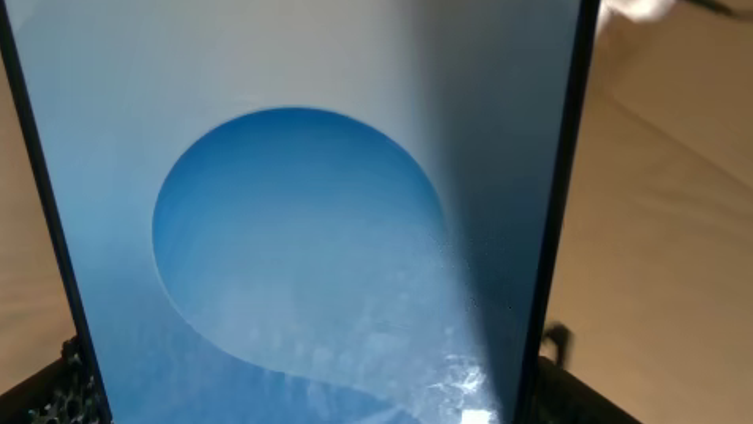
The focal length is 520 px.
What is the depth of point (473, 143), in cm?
7.1
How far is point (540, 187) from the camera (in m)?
0.07
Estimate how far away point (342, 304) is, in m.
0.08
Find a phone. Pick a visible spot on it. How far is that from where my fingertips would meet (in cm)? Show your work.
Where the fingertips would meet: at (308, 382), depth ~ 9.5 cm
Phone: at (298, 78), depth ~ 6.9 cm
Ahead = object depth - fingertip depth = 6.9 - 9.5 = -2.6 cm
Right of the fingertips ~ -0.1 cm
Down from the fingertips ~ -5.0 cm
Total distance = sqrt(ahead**2 + right**2 + down**2) = sqrt((-2.6)**2 + (-0.1)**2 + (-5.0)**2) = 5.6 cm
